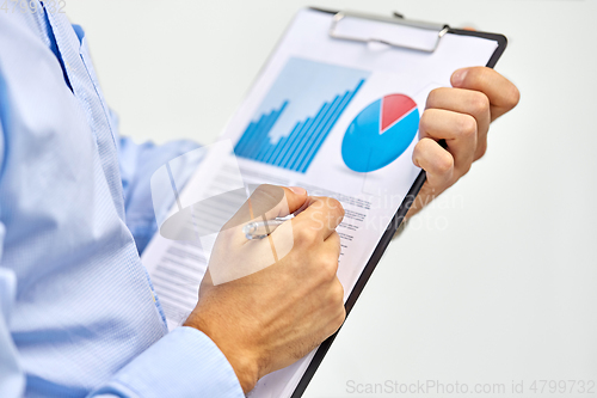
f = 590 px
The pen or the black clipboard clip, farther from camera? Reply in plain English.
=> The black clipboard clip sits farther back.
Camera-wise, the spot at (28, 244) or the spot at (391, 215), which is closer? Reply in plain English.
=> The spot at (28, 244).
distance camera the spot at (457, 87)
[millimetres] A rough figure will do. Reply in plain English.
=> It's roughly 492 millimetres from the lens.
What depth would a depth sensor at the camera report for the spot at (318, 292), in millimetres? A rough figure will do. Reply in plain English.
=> Depth: 431 millimetres.
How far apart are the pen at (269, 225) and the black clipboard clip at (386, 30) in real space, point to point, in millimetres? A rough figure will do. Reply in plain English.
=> Around 232 millimetres.
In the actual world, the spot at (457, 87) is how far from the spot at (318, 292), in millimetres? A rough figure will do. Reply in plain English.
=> Roughly 208 millimetres.
